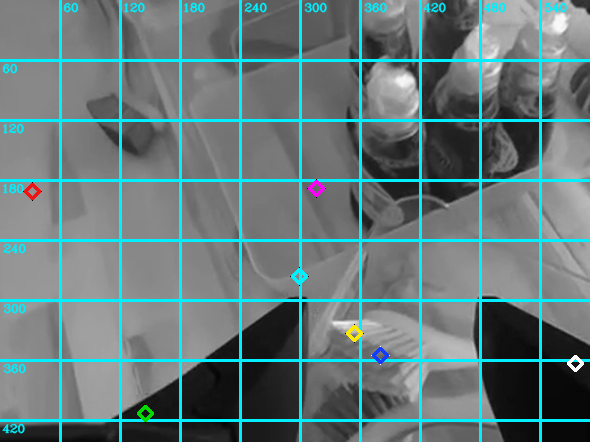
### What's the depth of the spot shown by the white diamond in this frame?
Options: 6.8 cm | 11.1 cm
6.8 cm

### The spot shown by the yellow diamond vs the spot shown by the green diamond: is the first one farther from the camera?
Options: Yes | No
Yes

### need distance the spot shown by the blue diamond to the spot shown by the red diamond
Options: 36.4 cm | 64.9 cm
36.4 cm

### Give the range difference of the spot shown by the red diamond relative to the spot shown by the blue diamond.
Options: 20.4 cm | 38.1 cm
20.4 cm

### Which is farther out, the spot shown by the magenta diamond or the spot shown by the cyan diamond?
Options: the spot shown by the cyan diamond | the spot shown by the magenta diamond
the spot shown by the magenta diamond

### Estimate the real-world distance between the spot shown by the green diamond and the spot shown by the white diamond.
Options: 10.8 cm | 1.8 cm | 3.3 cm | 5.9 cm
5.9 cm

